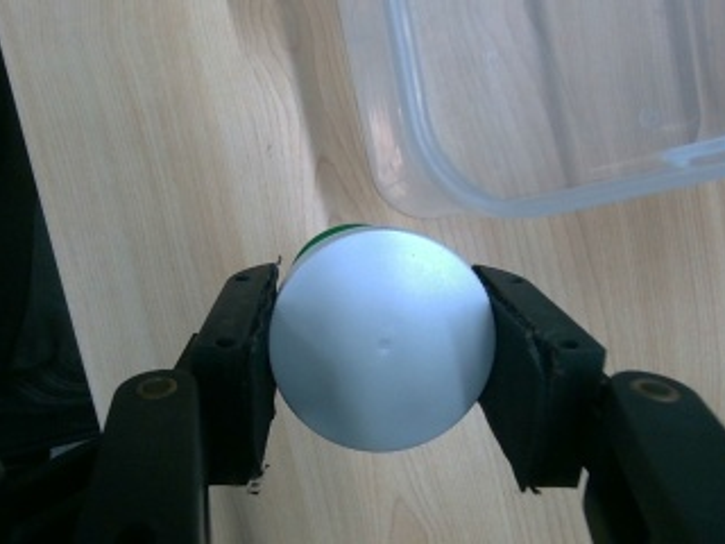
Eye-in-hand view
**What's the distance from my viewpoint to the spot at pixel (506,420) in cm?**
8.5

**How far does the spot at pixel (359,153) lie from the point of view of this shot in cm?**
24.1

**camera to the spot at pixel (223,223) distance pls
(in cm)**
23.3

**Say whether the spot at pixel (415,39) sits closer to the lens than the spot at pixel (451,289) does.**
no

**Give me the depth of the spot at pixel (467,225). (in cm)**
25.1

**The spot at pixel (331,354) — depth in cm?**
8.5

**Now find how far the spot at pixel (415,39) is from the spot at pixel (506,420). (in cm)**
21.0

